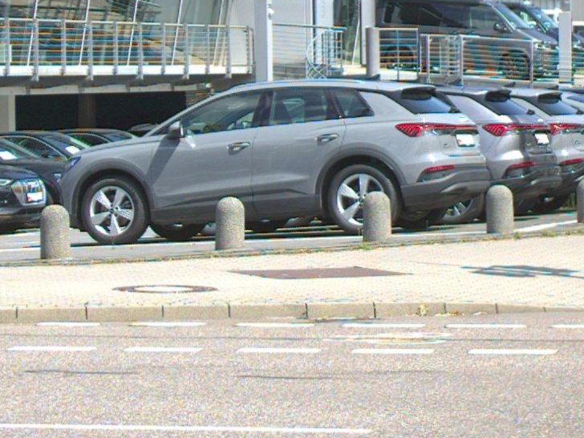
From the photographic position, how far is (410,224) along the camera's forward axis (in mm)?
25015

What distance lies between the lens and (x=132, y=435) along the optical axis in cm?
1256

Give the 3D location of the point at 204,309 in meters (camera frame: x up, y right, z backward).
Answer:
(-0.63, -0.61, -19.34)

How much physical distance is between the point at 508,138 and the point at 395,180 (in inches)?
103

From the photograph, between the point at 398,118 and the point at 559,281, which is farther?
the point at 398,118

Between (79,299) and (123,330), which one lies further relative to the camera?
(79,299)

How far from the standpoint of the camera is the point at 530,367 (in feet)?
51.3

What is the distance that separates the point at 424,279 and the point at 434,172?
18.6 ft

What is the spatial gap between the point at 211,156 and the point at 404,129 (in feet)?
6.98

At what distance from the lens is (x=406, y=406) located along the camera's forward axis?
13807 mm

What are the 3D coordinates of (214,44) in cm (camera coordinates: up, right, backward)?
(375, -168, -5934)

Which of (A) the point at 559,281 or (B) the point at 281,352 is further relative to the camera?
(A) the point at 559,281

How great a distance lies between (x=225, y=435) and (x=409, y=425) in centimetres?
90

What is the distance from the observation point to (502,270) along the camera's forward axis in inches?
889

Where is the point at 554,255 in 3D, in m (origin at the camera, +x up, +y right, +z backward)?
(-0.31, 2.29, -24.17)

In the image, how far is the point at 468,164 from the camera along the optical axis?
27.6 meters

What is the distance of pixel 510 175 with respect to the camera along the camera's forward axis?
28464mm

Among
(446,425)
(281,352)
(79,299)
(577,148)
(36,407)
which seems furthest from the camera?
(577,148)

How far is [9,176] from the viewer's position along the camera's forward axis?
4160 cm

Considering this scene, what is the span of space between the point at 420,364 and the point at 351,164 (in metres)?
11.9

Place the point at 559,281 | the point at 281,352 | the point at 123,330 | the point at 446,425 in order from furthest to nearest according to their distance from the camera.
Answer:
1. the point at 559,281
2. the point at 123,330
3. the point at 281,352
4. the point at 446,425

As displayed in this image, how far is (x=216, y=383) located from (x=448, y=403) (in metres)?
1.59

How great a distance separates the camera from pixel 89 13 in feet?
176
